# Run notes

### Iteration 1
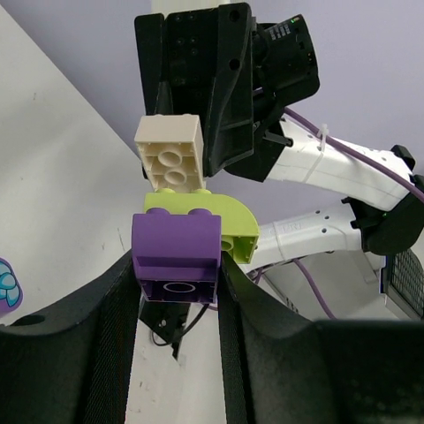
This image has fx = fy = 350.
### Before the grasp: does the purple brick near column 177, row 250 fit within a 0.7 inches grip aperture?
nope


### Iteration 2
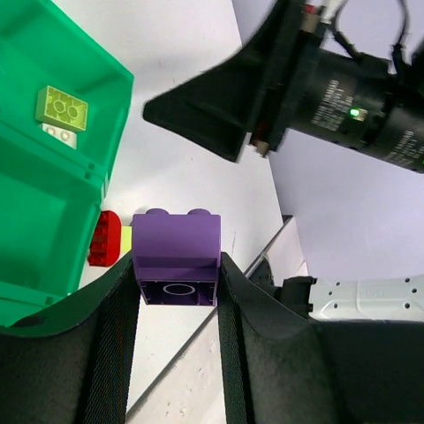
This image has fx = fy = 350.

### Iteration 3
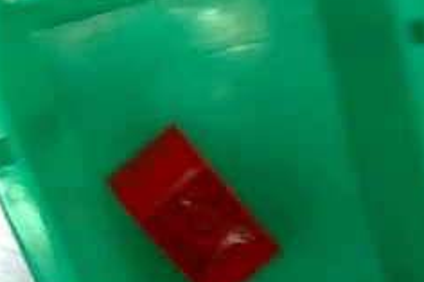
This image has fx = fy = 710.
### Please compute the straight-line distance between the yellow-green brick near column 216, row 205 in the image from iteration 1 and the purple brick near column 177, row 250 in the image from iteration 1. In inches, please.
1.3 inches


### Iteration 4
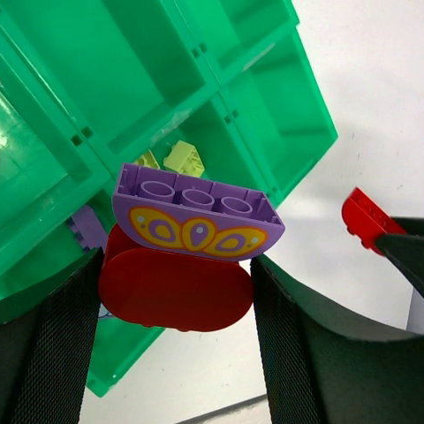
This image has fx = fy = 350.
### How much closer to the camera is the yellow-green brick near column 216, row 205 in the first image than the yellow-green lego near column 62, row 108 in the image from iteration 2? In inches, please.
8.2 inches

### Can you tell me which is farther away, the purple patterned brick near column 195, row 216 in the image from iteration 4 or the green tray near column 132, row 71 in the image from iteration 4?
the green tray

